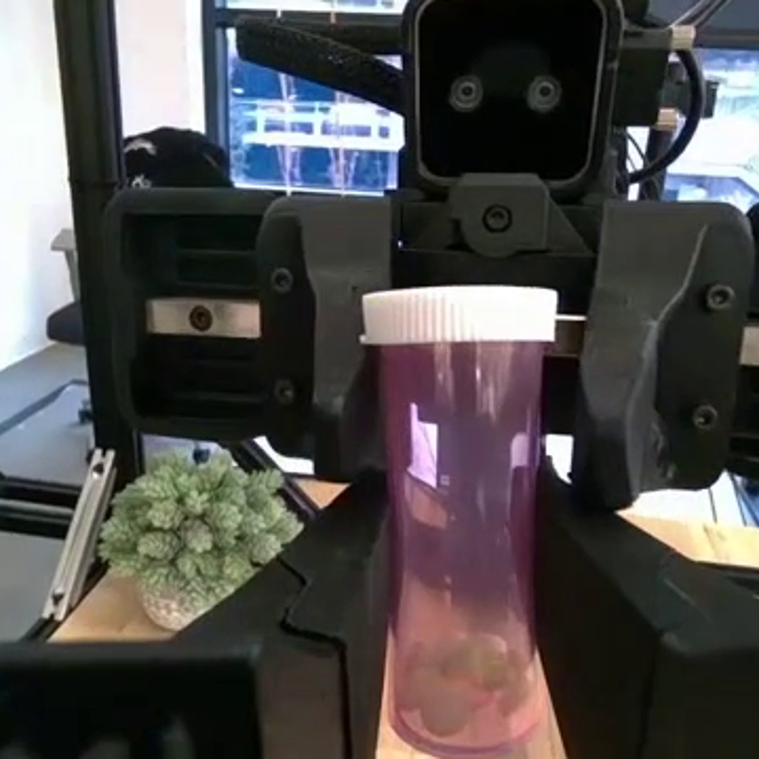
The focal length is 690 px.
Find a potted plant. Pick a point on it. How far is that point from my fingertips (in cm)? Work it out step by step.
Where the fingertips would meet: at (460, 496), depth ≈ 10.9 cm
Potted plant: at (201, 526), depth ≈ 52.4 cm
Ahead = object depth − fingertip depth = 52.4 − 10.9 = 41.5 cm
Right of the fingertips ≈ -15.8 cm
Down from the fingertips ≈ 9.4 cm
Straight-line distance = √(ahead² + right² + down²) = √(41.5² + (-15.8)² + 9.4²) = 45.4 cm
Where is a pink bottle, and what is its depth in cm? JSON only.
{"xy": [458, 338], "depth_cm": 9.4}
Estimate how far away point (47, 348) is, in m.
3.590
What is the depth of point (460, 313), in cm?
9.4
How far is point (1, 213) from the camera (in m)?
3.089
